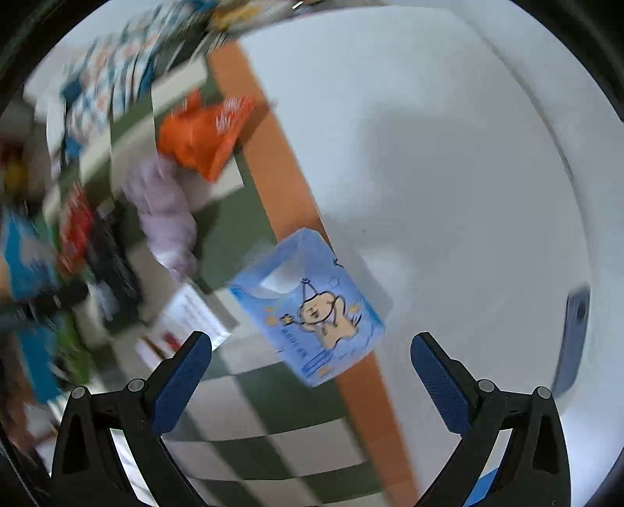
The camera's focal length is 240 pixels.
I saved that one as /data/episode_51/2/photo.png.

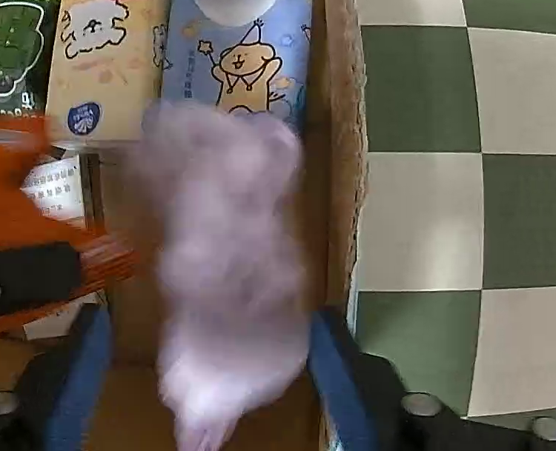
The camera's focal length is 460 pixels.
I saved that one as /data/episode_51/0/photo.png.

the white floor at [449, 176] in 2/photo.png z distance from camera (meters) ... 0.165
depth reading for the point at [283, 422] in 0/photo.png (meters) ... 0.164
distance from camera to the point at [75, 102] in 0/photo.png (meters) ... 0.206
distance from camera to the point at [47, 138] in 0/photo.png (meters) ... 0.214
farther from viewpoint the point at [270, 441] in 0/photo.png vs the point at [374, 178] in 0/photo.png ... point at [374, 178] in 0/photo.png
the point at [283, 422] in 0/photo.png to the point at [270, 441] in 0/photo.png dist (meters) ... 0.013
